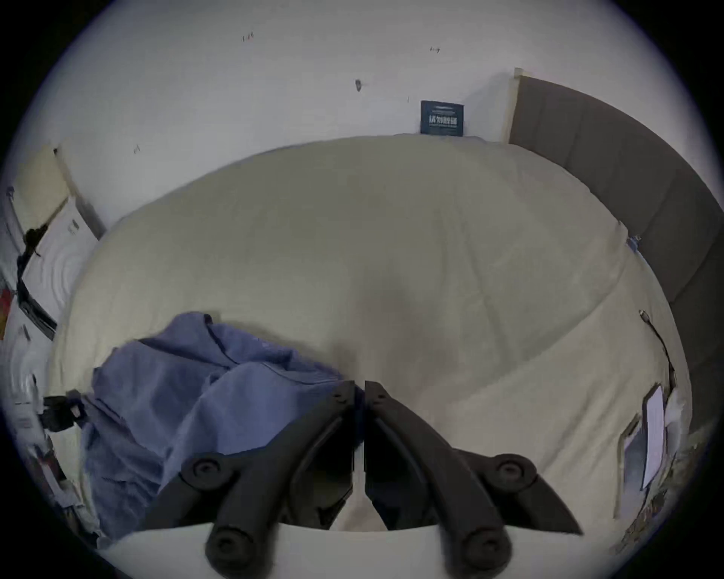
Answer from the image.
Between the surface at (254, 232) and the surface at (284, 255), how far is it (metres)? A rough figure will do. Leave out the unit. 0.09
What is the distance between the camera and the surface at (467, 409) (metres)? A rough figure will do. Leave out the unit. 0.14
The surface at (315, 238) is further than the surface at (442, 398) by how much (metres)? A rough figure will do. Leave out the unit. 0.12
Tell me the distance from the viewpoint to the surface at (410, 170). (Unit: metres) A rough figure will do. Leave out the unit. 0.37
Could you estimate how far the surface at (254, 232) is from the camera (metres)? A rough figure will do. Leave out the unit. 0.29
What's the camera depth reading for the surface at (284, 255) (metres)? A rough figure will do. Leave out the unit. 0.25
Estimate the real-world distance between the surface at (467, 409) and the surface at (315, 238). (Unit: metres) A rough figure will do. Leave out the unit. 0.25
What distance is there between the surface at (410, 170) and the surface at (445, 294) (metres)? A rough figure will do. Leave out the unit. 0.29
